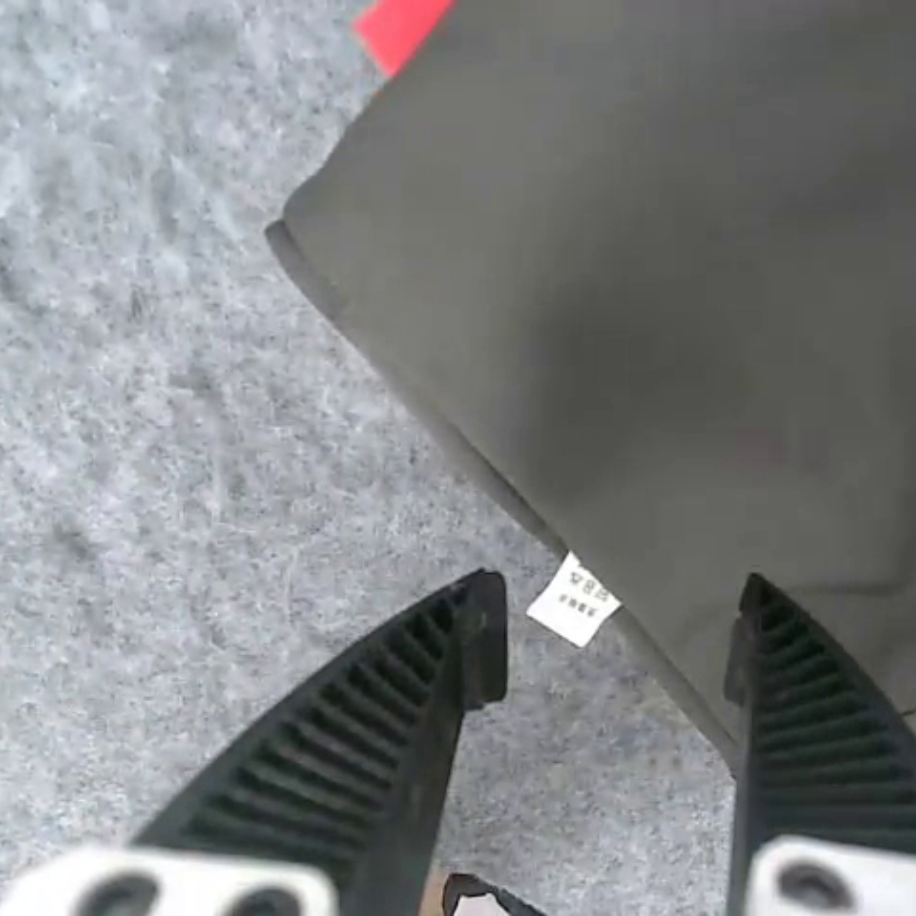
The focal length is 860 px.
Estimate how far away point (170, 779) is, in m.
0.24
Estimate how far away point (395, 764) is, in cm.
9.1
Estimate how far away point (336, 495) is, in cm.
21.3
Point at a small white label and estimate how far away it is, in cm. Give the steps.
Position in the image: (577, 602)
Edge pixels: (553, 628), (595, 578)
Apparent size = sqrt((595 - 553)^2 + (628 - 578)^2) = 65 px
Real size: about 1.2 cm
Distance from the camera = focal length * real size / apparent size = 860 * 1.2 / 65 = 15.9 cm
